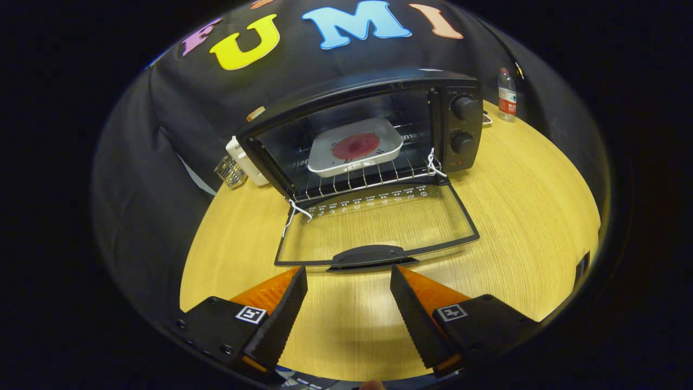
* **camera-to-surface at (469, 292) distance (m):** 0.152
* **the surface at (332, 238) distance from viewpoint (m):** 0.269
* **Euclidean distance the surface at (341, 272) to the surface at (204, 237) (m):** 0.456
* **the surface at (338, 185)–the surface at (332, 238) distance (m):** 0.094
